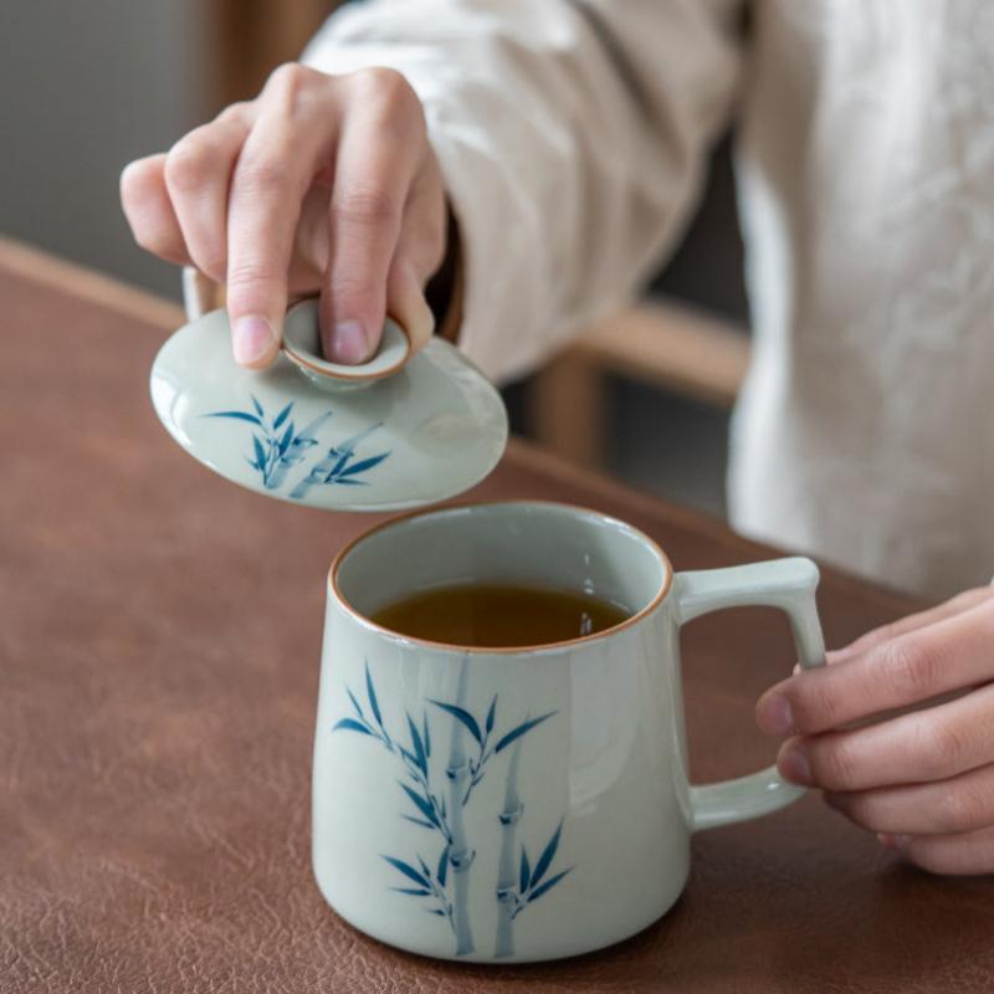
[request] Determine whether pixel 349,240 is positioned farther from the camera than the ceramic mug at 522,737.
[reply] Yes
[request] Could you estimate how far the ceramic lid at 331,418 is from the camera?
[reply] I'd say 58.0 cm.
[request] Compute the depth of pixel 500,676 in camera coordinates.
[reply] The depth is 55.1 cm.
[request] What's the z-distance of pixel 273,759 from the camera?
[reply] Roughly 65.9 cm from the viewpoint.
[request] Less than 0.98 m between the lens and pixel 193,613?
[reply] Yes
